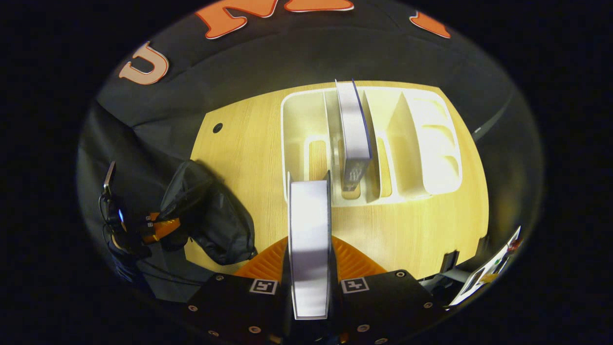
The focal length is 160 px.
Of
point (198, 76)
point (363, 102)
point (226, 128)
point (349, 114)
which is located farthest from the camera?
point (226, 128)

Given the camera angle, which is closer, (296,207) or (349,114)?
(296,207)

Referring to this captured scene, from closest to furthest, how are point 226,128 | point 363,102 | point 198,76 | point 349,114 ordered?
point 349,114 < point 363,102 < point 198,76 < point 226,128

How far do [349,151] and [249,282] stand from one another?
161mm

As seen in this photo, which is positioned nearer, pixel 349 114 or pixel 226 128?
pixel 349 114

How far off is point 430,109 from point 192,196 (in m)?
0.629

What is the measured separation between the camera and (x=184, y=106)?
515 mm

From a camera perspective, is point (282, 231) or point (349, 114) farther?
point (282, 231)

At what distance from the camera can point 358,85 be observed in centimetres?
47.8

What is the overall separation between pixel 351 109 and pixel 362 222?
0.281 m

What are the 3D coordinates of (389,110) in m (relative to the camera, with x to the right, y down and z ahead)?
(0.190, -0.162, 0.301)

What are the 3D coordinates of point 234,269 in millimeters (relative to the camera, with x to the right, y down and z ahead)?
(-238, 360, 385)

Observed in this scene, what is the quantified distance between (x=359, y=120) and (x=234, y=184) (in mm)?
430

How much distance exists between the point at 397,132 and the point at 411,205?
0.202 m

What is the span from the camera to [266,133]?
49.7 cm

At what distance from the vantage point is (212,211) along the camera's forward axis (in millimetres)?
410

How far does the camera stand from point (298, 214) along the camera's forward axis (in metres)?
0.129

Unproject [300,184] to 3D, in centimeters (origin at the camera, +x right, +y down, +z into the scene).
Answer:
(-0.5, 1.2, 13.8)

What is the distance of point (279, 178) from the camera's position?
17.06 inches

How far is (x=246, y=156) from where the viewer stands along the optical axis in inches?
19.27

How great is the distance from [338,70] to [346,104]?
0.370m

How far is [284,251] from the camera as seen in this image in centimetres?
10.9

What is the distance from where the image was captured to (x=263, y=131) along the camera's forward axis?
50.2 centimetres
